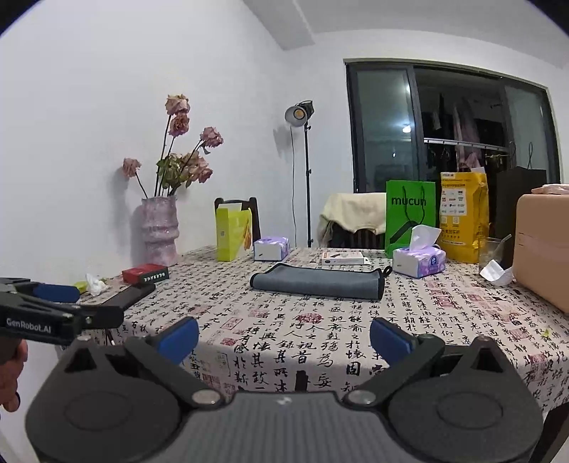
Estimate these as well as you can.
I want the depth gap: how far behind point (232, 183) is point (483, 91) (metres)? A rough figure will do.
0.9 m
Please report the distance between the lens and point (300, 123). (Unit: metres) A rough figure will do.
1.9 m
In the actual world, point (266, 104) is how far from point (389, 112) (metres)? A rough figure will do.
1.1 m
